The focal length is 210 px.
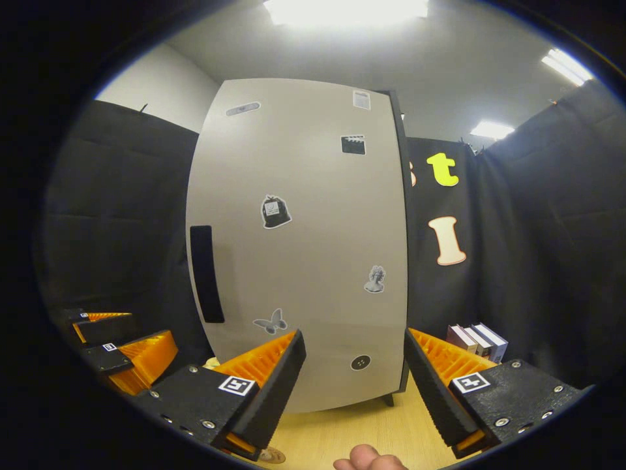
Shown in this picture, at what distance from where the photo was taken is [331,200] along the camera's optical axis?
29.3 cm

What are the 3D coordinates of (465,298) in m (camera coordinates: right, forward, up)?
(0.739, 0.783, -0.363)

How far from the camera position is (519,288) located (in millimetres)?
575

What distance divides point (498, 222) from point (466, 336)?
821 millimetres

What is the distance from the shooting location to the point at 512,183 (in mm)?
692

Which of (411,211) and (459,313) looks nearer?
(411,211)

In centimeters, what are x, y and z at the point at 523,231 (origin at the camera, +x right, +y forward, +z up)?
(99.0, 61.2, 3.0)

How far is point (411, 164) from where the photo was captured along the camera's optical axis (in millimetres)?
1106

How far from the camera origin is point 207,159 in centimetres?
24.9

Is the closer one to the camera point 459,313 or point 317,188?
point 317,188

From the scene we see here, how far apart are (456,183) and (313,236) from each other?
118.5 cm

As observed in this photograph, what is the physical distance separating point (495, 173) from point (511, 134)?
0.327 m

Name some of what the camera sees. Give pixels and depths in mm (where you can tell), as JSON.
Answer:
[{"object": "handle", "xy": [206, 274]}, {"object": "door", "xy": [299, 248], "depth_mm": 278}]

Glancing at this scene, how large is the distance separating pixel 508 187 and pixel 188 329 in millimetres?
1698

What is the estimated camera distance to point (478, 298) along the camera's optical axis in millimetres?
771

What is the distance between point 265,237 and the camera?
0.267 metres

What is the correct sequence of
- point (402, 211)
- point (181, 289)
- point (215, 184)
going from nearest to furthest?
point (215, 184) → point (402, 211) → point (181, 289)

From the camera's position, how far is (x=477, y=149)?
108.7 centimetres
